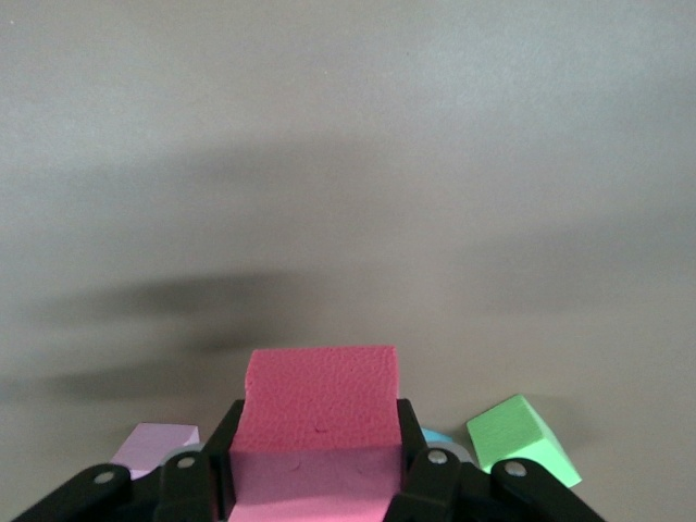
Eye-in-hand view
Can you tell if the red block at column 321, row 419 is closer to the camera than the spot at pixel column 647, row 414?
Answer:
yes
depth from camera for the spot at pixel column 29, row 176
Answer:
34.3 cm
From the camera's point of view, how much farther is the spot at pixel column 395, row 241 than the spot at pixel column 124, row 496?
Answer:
24.5 cm
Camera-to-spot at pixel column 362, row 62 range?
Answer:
30.6 cm
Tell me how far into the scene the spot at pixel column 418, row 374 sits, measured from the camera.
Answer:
39.0 cm
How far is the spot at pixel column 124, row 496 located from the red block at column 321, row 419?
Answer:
5.7 cm
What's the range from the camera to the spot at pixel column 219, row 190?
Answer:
34.1 cm
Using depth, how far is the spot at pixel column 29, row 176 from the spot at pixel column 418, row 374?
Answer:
37.3 cm
